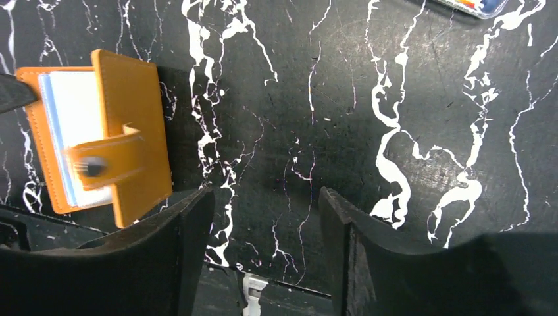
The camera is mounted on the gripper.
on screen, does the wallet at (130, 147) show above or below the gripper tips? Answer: Above
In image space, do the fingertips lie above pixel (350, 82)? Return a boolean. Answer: False
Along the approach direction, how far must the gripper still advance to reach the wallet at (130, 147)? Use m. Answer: 0.040
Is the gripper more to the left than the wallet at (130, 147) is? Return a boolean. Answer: False
